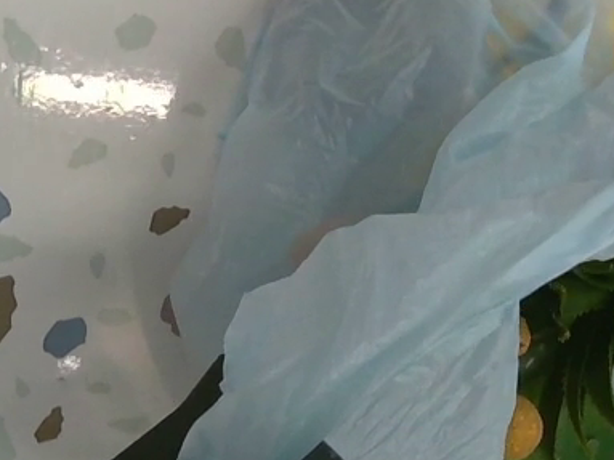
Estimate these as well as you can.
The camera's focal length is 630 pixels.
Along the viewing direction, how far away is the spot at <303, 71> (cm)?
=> 22 centimeters.
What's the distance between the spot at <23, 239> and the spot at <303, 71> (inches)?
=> Approximately 4 inches.
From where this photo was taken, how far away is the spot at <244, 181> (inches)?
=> It's 8 inches away.
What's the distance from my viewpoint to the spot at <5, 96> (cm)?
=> Close to 19 centimeters.
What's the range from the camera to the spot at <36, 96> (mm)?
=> The depth is 197 millimeters.
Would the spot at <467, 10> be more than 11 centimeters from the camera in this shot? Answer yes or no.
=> Yes.
